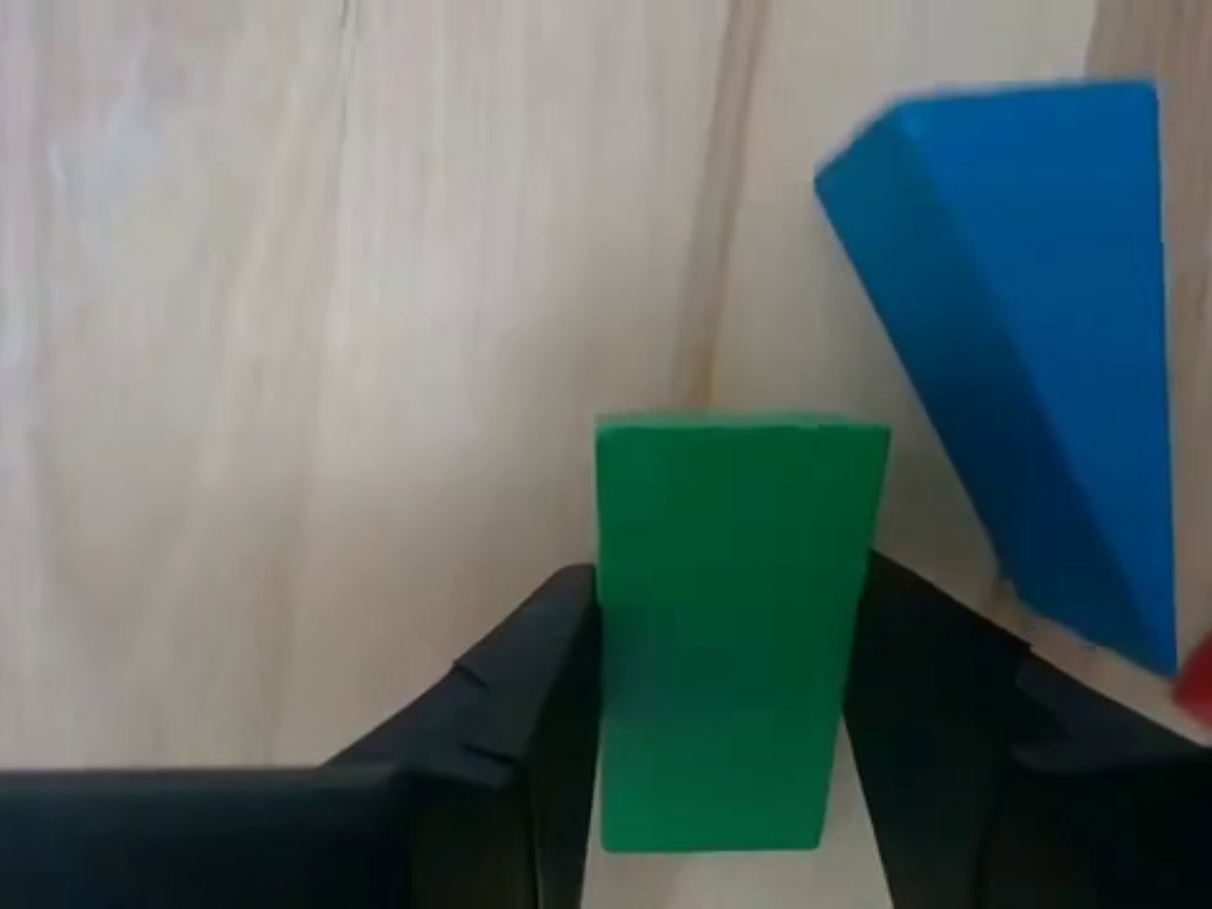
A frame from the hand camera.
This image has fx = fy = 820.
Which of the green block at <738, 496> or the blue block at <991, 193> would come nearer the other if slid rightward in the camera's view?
The green block
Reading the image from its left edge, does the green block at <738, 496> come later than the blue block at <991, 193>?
No
